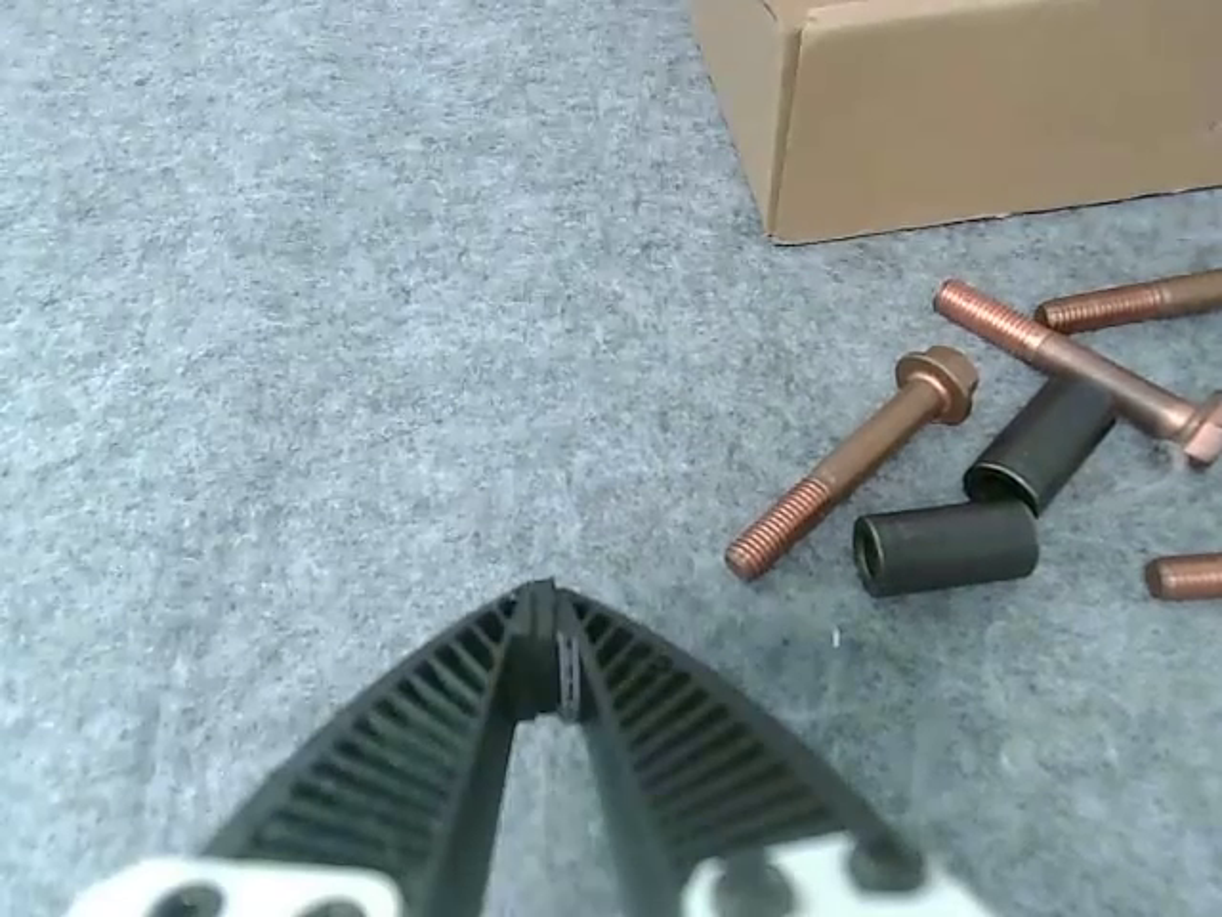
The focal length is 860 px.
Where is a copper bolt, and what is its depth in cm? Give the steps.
Location: (936, 381)
Opposite edges: (733, 541), (968, 362)
Size in the image = √((968 − 733)² + (541 − 362)²) = 295 px
Actual size ≈ 7.0 cm
Depth = focal length × actual size / size in the image = 860 × 7.0 / 295 = 20.4 cm
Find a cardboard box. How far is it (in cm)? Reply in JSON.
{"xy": [881, 115], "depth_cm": 21.0}
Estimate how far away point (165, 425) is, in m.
0.223
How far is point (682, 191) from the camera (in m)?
0.259
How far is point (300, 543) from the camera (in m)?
0.203
